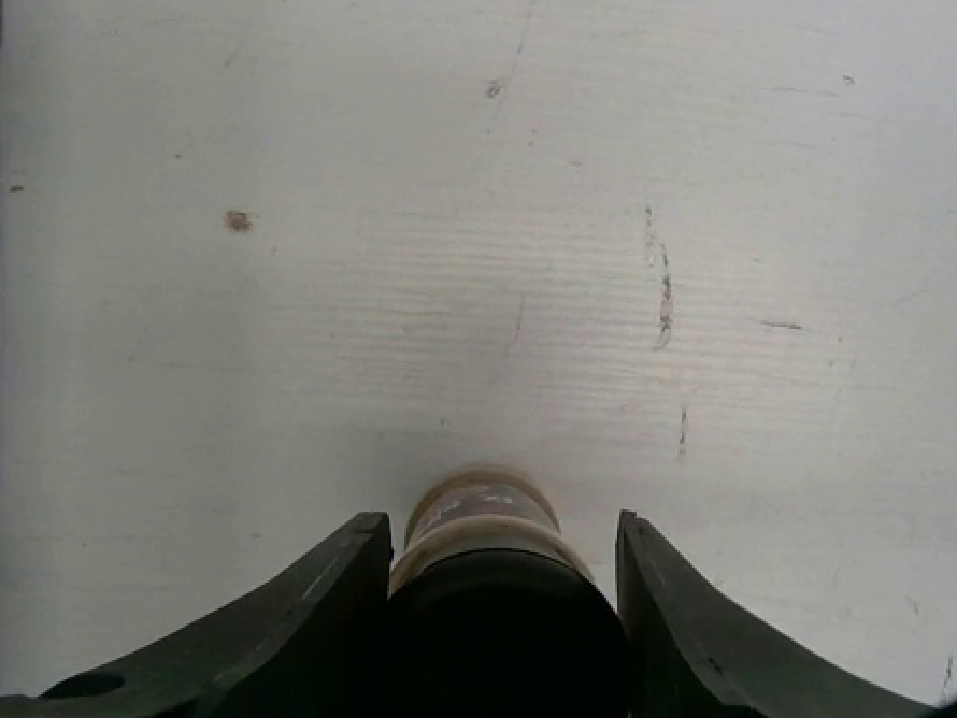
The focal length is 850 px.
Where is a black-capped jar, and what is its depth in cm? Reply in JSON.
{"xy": [493, 699], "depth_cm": 11.6}
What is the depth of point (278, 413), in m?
0.220
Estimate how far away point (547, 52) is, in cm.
21.4
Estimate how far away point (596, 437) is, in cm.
22.4
